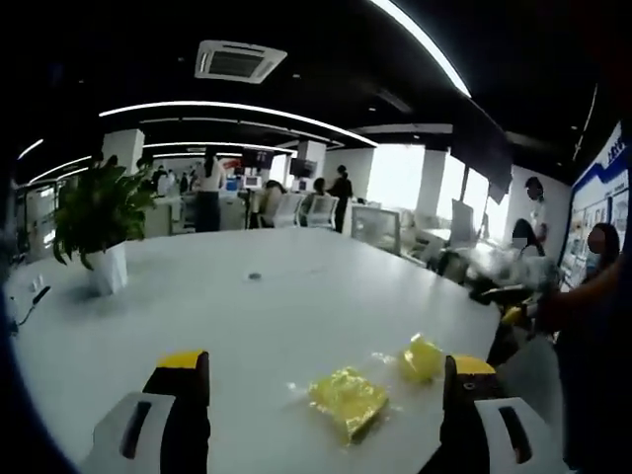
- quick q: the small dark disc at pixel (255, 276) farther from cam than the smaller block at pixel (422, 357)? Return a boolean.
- True
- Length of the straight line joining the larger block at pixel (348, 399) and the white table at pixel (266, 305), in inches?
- Close to 11.0 in.
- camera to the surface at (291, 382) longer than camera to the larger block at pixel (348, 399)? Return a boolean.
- True
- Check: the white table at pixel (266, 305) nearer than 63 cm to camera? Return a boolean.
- True
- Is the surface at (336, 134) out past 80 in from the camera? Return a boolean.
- True
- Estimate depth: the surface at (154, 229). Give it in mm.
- About 2185 mm.
